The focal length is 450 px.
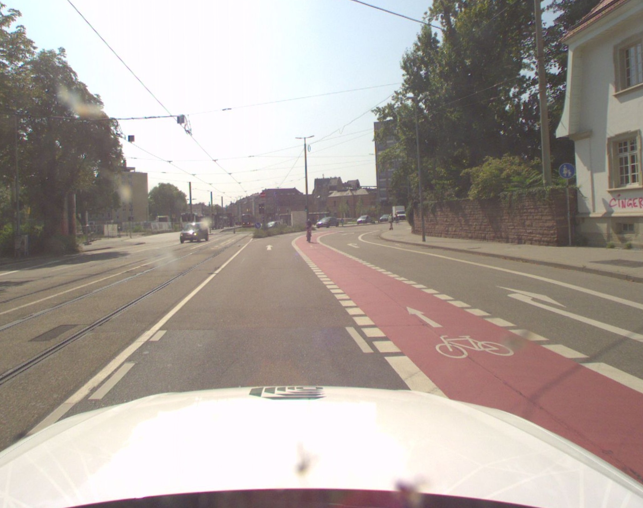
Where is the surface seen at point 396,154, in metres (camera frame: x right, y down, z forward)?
(8.40, -11.46, 52.55)

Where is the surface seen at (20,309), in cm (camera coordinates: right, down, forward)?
(-581, 105, 825)

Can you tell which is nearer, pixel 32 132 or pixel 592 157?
pixel 592 157

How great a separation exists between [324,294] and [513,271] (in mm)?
6246

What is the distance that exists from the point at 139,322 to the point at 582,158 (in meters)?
17.8

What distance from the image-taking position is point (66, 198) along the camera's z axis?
29.6 metres

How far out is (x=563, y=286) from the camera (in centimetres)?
1004

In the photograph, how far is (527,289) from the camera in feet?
31.3

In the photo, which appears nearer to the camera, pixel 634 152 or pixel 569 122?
pixel 634 152

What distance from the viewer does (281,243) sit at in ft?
105

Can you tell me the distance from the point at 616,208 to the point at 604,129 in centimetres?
284

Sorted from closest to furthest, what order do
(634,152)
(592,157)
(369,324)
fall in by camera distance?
(369,324), (634,152), (592,157)

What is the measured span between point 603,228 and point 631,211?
1.40 m

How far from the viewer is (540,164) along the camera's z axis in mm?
24002

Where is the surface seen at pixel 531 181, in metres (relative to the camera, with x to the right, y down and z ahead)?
(9.48, -3.36, 21.44)

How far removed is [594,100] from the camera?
1732cm

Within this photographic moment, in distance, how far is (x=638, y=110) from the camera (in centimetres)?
1542

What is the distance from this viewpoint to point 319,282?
36.3 feet

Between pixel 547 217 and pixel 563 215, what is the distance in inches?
29.6

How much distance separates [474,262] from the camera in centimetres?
1586

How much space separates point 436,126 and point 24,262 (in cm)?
2780

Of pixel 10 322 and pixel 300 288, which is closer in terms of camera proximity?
pixel 10 322

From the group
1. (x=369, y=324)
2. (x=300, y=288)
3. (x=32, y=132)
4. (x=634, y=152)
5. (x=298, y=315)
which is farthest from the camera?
(x=32, y=132)
